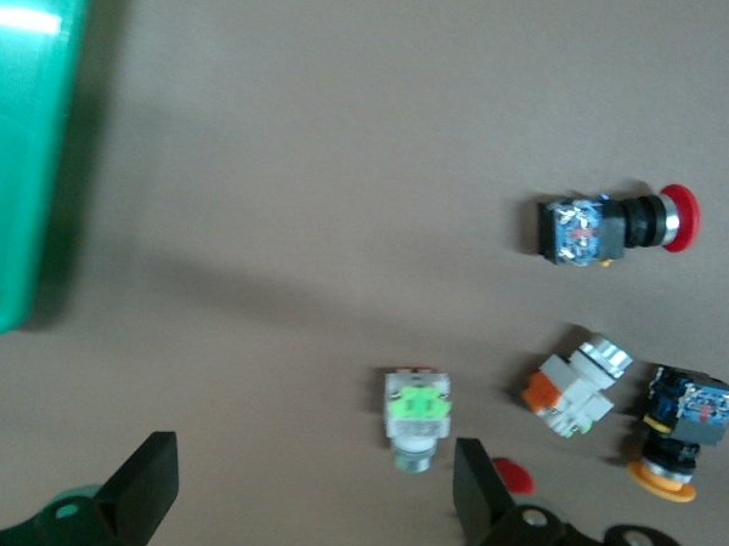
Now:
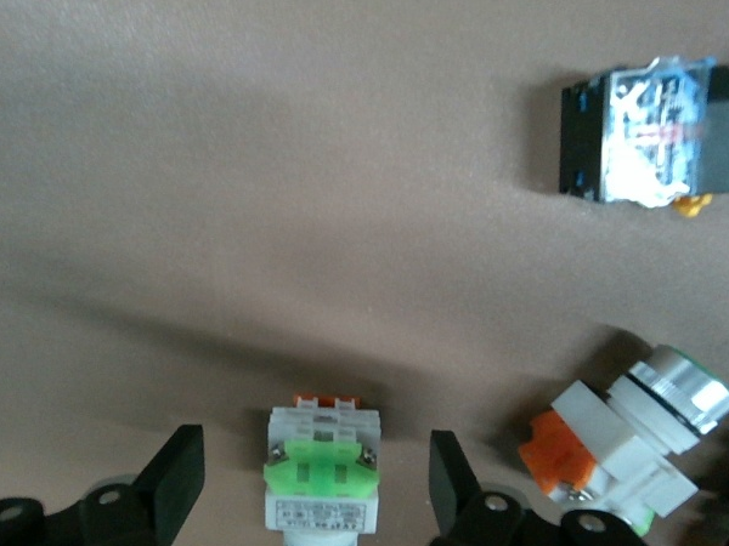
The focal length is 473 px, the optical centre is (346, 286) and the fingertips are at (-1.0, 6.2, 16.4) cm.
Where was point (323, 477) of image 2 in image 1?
[419, 407]
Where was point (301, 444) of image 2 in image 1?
[408, 390]
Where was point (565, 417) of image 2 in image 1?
[546, 374]
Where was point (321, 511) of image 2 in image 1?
[417, 426]
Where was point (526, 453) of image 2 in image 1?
[525, 395]
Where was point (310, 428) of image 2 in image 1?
[409, 383]
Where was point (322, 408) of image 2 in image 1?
[413, 373]
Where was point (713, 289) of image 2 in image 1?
[624, 302]
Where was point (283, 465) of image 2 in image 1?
[399, 401]
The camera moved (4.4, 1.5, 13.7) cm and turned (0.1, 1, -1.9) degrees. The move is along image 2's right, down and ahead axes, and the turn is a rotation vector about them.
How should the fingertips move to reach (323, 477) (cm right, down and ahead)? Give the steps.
In image 1: (419, 407)
Lens distortion: small
Corrected for the turn = (419, 407) rotated by (-0.1, -1, 1.9) degrees = (407, 410)
Disparity in x = 407 - 323 = 84 px
Pixels from centre = 407 - 346 = 61 px
Depth = (focal length × move right - pixels from centre × move ahead) / disparity = (473 × 4.4 - 61 × 13.7) / 84 = (2081.2 - 835.7) / 84 = 1245.5 / 84 = 14.8 cm
Right of the camera = (x - centre x) × depth / focal length = (323 - 346) × 14.8 / 473 = -0.7 cm
Down from the camera = (y - centre y) × depth / focal length = (477 - 286) × 14.8 / 473 = 6.0 cm
From the fingertips = (right, down, depth) - fingertips = (-0.7, 6.0, 14.8) - (-1.0, 6.2, 16.4) = (0.3, -0.2, -1.6) cm
Between the fingers? yes
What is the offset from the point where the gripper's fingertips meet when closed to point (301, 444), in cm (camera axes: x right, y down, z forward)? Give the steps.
In image 1: (408, 390)
Lens distortion: small
Corrected for the turn = (408, 390) rotated by (-0.1, -1, 1.9) degrees = (396, 393)
Disparity in x = 396 - 301 = 95 px
Pixels from centre = 396 - 346 = 50 px
Depth = (focal length × move right - pixels from centre × move ahead) / disparity = (473 × 4.4 - 50 × 13.7) / 95 = (2081.2 - 685) / 95 = 1396.2 / 95 = 14.7 cm
Right of the camera = (x - centre x) × depth / focal length = (301 - 346) × 14.7 / 473 = -1.4 cm
Down from the camera = (y - centre y) × depth / focal length = (444 - 286) × 14.7 / 473 = 4.9 cm
From the fingertips = (right, down, depth) - fingertips = (-1.4, 4.9, 14.7) - (-1.0, 6.2, 16.4) = (-0.4, -1.3, -1.7) cm
Between the fingers? maybe
